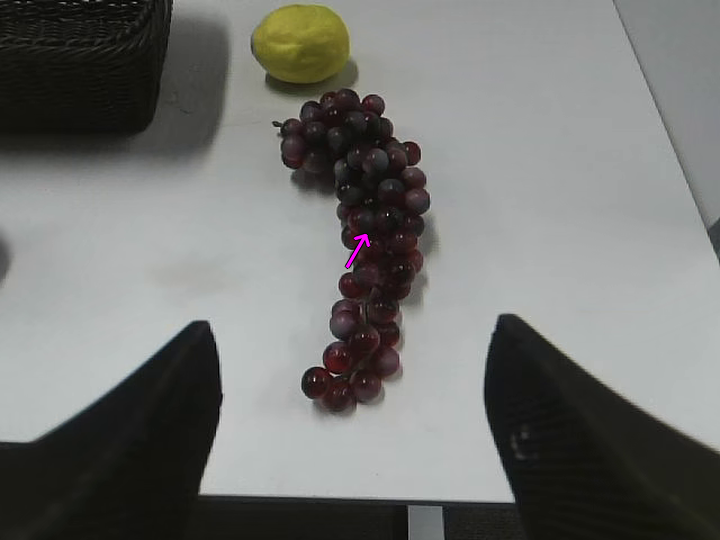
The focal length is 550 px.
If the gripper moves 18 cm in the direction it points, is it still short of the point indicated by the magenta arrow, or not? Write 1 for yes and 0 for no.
1
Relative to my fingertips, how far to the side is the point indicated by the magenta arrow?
right 1.0 cm
